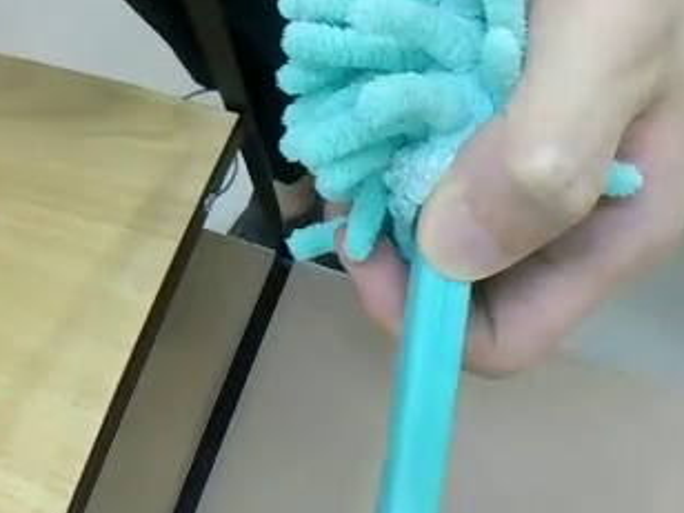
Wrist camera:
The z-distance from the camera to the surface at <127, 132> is 30.3cm.
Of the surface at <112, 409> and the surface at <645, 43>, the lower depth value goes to the surface at <645, 43>.
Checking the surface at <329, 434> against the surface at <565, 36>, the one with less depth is the surface at <565, 36>.
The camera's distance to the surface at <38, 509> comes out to 25.9cm.
